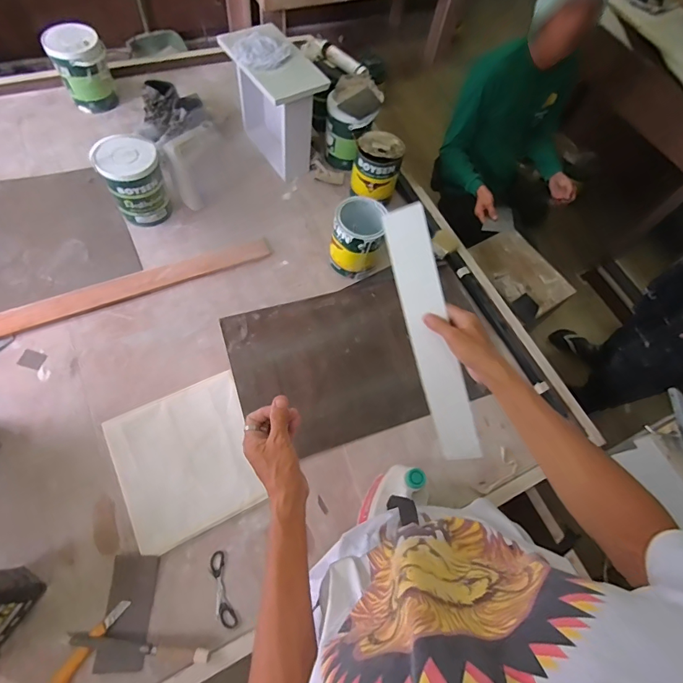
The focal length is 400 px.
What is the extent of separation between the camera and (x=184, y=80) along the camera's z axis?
5.437ft

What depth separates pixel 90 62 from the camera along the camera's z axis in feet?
4.792

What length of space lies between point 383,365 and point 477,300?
0.390 meters

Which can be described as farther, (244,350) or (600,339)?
(600,339)

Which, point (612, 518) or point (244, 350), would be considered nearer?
point (612, 518)

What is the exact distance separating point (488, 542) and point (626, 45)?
1845 mm

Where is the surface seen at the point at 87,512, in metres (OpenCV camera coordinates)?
(-0.602, 0.405, 0.956)

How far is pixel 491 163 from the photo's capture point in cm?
157.7

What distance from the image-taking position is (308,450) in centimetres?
105.7

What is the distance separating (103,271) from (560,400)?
1451mm

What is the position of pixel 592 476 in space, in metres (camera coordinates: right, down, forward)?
(0.282, 0.152, 0.453)

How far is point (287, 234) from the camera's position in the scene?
56.29 inches

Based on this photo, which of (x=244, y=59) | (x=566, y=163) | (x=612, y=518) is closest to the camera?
(x=612, y=518)

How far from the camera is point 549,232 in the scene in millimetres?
1954

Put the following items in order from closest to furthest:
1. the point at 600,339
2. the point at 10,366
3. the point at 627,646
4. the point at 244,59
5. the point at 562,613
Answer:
the point at 627,646
the point at 562,613
the point at 10,366
the point at 244,59
the point at 600,339

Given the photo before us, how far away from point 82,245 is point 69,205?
144 millimetres

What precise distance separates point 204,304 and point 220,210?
391mm

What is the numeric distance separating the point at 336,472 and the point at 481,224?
0.974 meters

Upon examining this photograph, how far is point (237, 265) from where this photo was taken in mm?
1317

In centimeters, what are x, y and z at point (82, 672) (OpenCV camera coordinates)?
(-53.7, 68.6, 83.8)

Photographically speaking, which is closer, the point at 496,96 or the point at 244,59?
the point at 244,59

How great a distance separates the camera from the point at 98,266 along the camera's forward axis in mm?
1270

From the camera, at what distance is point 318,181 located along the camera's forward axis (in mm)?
1512
